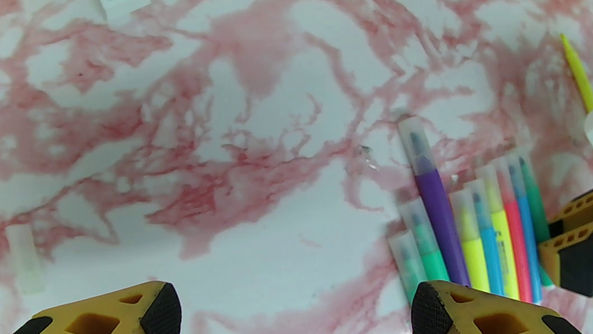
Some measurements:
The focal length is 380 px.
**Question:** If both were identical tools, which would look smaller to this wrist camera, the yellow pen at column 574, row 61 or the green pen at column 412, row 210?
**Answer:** the yellow pen

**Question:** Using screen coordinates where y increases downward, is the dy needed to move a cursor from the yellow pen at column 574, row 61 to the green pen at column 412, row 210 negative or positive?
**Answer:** positive

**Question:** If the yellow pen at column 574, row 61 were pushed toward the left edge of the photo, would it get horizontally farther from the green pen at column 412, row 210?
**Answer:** no

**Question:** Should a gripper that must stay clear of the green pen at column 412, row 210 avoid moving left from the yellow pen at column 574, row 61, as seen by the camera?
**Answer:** yes

